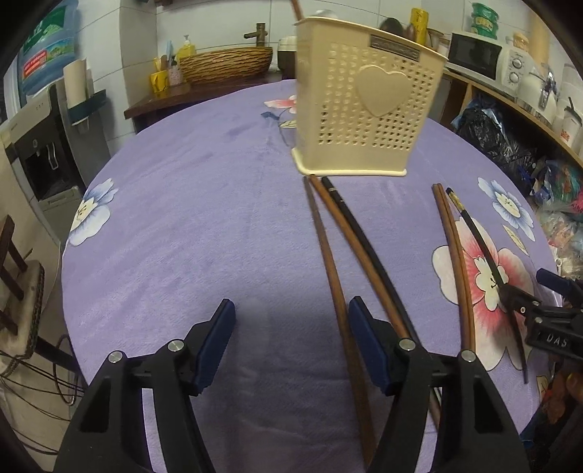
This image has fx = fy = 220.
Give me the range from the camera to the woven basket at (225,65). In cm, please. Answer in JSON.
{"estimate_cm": 56.3}
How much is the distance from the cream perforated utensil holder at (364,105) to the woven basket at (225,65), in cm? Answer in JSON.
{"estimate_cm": 70.2}
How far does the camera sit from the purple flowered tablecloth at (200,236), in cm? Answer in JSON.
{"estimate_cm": 15.8}
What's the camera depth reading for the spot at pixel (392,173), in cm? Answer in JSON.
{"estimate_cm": 22.8}
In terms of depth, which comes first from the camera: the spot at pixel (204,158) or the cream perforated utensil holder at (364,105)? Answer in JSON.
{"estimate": "cream perforated utensil holder at (364,105)"}
